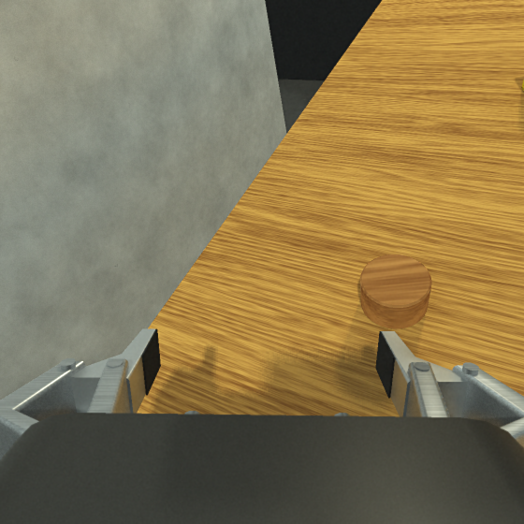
1. In this wrist-cam shot, is the cylinder at x=395, y=291 on the left or the right side of the fingers?
Right
2. What is the point at x=128, y=164's position relative to the fingertips, in the tool frame?
Left: 174 millimeters / up: 33 millimeters / forward: 378 millimeters
3. Quick one: gripper-relative move to the point at x=482, y=43, all three components?
Right: 225 millimeters / up: 161 millimeters / forward: 352 millimeters
4. Am I, at my fingertips, closer than 40 millimeters to the point at x=298, y=342? Return a boolean.
False
5. So how far away from us is the cylinder at x=395, y=291 in this picture?
About 226 millimeters
